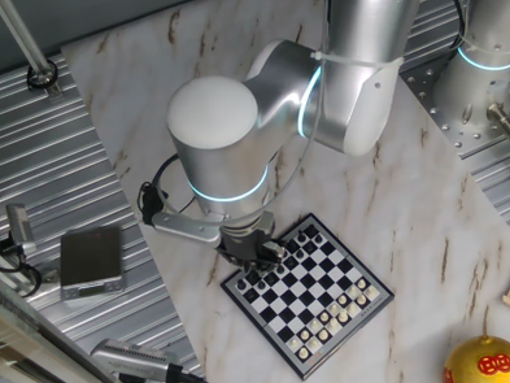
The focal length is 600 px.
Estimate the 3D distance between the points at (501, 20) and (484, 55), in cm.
8.5
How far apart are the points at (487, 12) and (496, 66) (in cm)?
12.0
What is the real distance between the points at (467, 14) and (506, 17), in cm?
8.2
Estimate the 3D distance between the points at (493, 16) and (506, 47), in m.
0.07
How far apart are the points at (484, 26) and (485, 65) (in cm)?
8.6
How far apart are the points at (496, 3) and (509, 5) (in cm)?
2.2
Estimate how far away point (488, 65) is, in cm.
107.3
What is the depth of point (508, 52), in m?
1.04
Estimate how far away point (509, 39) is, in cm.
101.5
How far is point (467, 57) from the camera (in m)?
1.08
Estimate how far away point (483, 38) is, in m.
1.03
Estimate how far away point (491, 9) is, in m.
0.98
